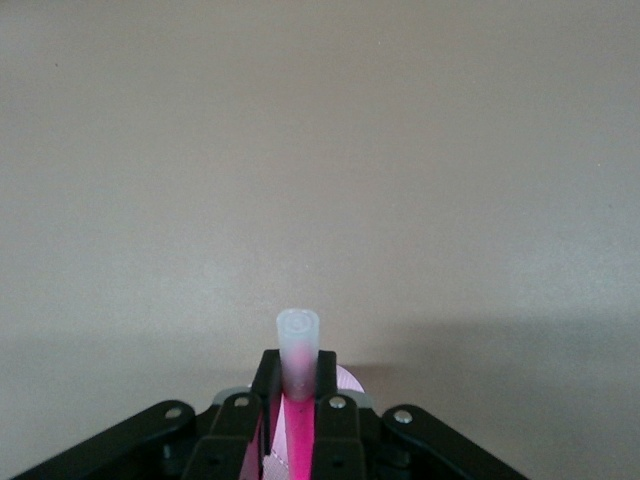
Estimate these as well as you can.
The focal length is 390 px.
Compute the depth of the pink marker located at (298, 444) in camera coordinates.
Roughly 6 in from the viewpoint.
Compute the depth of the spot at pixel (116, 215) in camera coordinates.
Roughly 13 in from the viewpoint.
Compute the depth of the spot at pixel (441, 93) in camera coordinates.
Roughly 13 in from the viewpoint.
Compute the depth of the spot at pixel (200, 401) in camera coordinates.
Roughly 12 in from the viewpoint.
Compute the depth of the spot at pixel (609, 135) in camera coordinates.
Roughly 12 in from the viewpoint.
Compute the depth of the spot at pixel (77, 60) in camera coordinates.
Roughly 14 in from the viewpoint.
